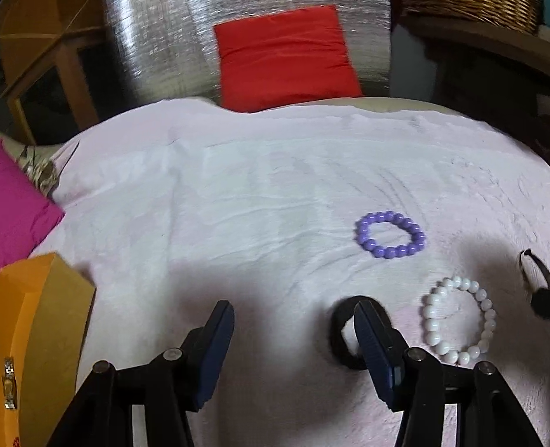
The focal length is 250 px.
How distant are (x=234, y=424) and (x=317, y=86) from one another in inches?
28.42

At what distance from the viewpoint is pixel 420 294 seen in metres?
0.154

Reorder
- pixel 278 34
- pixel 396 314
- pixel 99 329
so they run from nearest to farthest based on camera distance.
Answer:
pixel 396 314 → pixel 99 329 → pixel 278 34

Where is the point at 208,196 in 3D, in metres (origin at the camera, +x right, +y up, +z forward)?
(-0.078, 0.032, 0.289)

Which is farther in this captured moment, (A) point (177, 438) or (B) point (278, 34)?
(B) point (278, 34)

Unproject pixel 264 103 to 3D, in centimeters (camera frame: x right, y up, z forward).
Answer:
(-3.3, 32.0, 62.4)

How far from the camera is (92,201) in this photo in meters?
0.388

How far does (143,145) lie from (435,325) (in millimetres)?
532

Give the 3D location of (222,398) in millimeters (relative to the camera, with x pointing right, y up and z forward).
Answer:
(-35, -109, 129)

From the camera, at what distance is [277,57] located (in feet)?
2.025

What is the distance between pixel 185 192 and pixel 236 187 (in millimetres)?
70

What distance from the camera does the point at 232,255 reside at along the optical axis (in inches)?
8.46

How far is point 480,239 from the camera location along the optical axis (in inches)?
7.08

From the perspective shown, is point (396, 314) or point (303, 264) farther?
point (303, 264)

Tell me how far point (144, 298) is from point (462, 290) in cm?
26.4

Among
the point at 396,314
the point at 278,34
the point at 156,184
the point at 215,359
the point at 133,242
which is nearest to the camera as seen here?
the point at 215,359

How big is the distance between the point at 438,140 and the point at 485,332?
0.303 metres

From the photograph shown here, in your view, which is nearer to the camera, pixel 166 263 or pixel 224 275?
pixel 224 275

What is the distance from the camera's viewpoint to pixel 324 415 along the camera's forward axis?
11.3 cm

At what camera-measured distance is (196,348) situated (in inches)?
3.12

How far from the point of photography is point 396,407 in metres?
0.058

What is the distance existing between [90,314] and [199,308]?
130 millimetres

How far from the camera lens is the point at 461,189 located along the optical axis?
232 mm
